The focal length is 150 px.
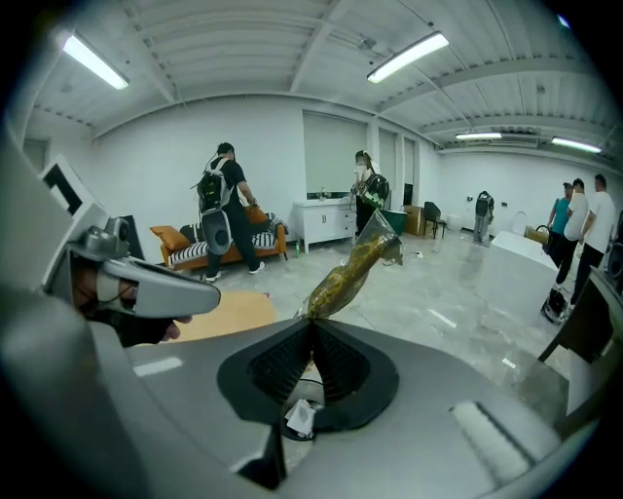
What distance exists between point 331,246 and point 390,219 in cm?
125.7

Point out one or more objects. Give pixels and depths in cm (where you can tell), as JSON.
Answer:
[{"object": "wrapper", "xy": [353, 264]}, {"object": "orange sofa", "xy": [182, 241], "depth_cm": 160.0}, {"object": "white cabinet", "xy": [325, 219], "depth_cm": 225.4}, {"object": "bin", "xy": [297, 417]}]

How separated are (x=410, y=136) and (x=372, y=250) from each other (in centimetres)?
465.5

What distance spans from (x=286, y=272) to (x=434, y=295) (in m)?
1.614

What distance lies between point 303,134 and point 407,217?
282.7 cm

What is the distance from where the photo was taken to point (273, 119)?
1872mm

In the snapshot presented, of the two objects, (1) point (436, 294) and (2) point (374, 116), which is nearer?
(1) point (436, 294)

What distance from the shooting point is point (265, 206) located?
2296mm

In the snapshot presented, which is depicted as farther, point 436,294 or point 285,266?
point 285,266

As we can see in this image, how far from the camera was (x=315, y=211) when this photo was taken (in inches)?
84.60

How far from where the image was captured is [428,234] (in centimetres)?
302.3

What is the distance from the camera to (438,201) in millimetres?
3753

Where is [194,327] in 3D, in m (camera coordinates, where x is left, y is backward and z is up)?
(0.480, -0.453, -0.323)

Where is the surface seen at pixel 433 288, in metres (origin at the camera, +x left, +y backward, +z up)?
(-1.226, -1.218, -0.417)

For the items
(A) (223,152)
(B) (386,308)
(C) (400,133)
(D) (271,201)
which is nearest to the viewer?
(B) (386,308)

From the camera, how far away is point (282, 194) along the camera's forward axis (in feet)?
7.676

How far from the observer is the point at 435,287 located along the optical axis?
4.060ft

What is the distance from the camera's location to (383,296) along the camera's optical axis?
4.013 ft
